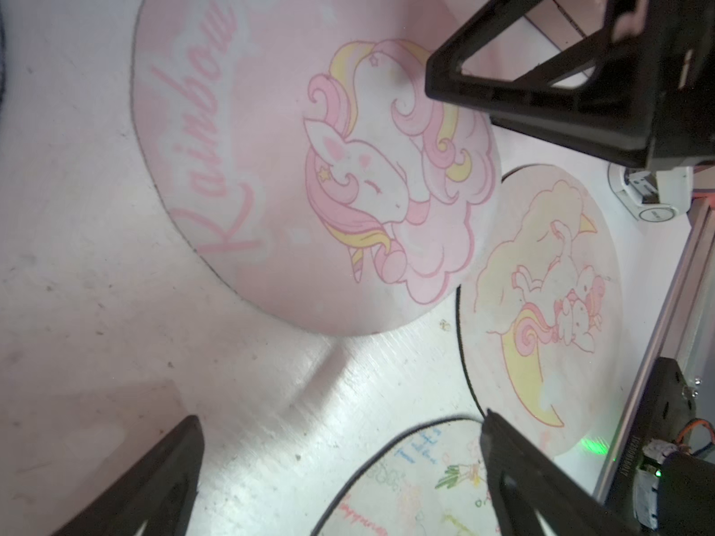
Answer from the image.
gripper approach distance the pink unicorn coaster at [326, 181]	7 centimetres.
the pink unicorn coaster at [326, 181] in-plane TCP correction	Left by 0 centimetres; up by 6 centimetres.
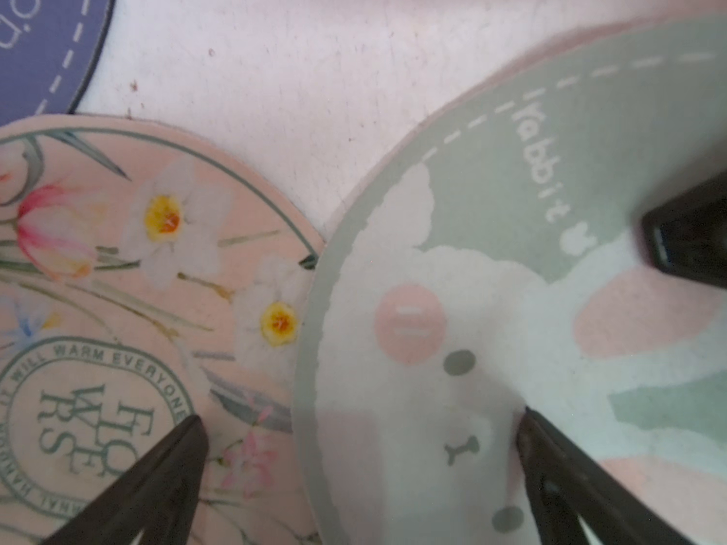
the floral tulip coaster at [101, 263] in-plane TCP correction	Left by 8 centimetres; up by 4 centimetres.
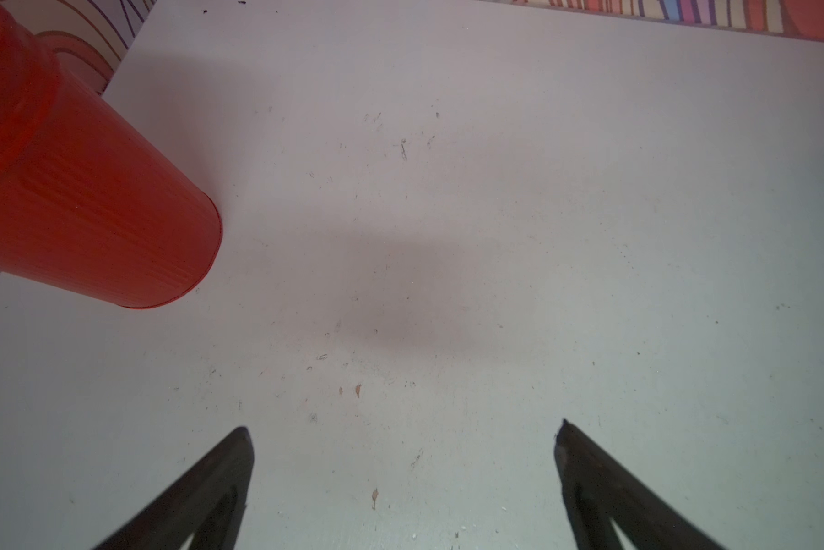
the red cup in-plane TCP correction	Left by 16 centimetres; up by 4 centimetres.
